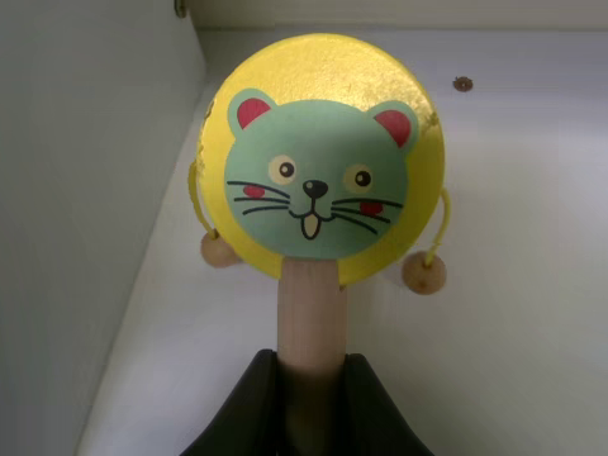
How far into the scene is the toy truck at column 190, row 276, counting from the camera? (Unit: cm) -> No toy truck in view, so I can't say.
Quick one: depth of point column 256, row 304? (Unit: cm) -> 13.3 centimeters
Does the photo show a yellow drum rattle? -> yes
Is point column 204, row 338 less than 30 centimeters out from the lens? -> yes
